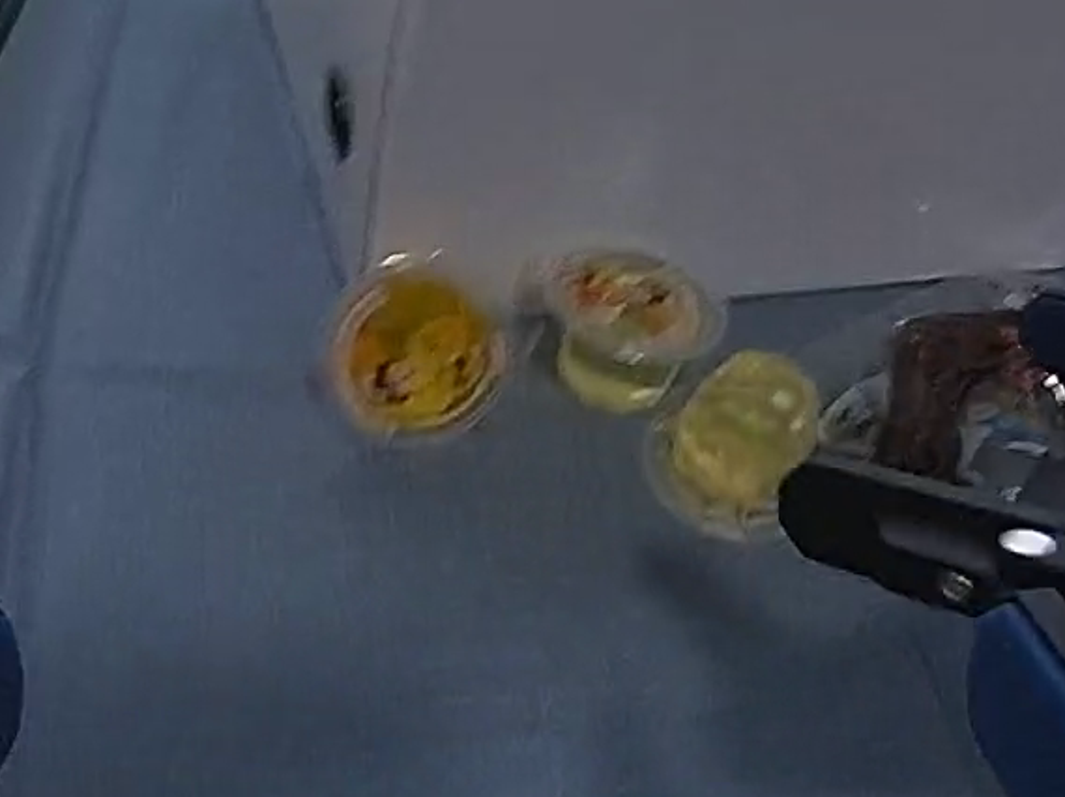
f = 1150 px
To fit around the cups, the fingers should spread 4.1 cm.
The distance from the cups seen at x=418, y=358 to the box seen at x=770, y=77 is 11.4 cm.
